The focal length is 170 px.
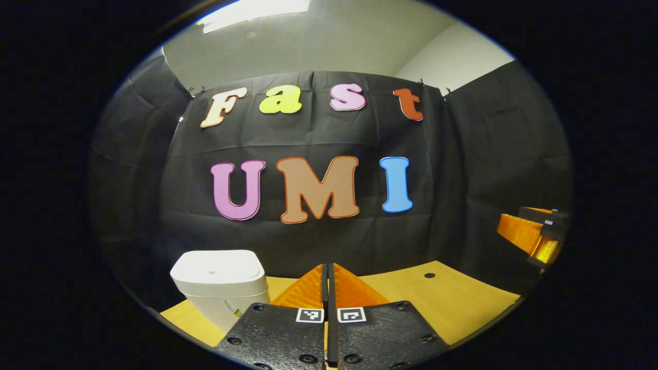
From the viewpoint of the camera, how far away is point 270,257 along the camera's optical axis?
640 mm

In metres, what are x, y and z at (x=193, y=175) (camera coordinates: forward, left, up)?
(0.631, 0.711, 0.066)

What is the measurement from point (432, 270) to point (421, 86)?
109.9 centimetres

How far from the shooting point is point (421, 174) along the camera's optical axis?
2.065 ft

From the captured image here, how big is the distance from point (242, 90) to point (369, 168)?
35.57 inches

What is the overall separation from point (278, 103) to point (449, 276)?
47.96 inches

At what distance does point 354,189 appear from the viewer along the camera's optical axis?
0.658 meters

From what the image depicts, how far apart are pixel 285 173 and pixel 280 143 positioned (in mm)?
163

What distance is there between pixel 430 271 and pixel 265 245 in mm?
754

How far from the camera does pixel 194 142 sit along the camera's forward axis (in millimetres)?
642

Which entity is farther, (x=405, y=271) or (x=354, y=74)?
(x=354, y=74)

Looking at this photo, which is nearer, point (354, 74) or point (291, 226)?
point (291, 226)

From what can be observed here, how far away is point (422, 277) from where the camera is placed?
50.4 centimetres

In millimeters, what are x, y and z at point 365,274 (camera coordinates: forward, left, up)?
(657, -171, -476)

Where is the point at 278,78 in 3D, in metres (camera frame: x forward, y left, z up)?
(0.732, 0.304, 0.733)

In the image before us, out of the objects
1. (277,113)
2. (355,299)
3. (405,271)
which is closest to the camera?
(355,299)

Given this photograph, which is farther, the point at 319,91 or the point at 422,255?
the point at 319,91

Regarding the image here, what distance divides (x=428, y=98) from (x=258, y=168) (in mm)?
932

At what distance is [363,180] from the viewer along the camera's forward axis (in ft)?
2.169

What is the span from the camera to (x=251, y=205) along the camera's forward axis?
0.638 m

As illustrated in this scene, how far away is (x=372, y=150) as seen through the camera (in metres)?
0.664

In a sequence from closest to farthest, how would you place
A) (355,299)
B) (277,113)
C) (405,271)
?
(355,299) < (405,271) < (277,113)

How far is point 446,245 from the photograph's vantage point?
556 mm
